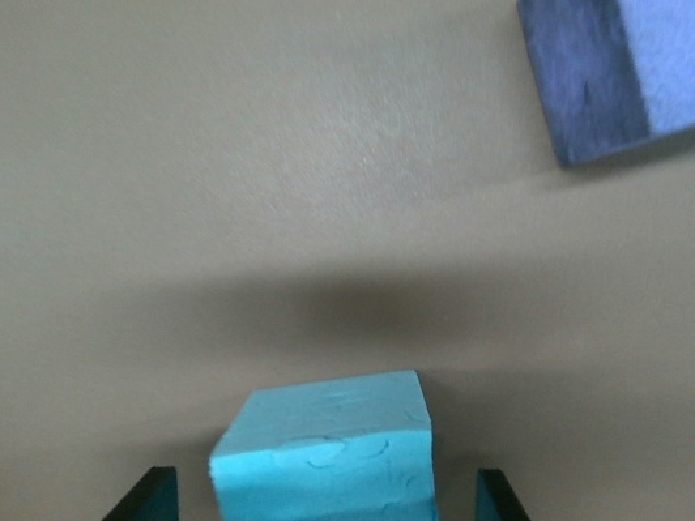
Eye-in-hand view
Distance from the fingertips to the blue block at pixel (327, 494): 30 millimetres.
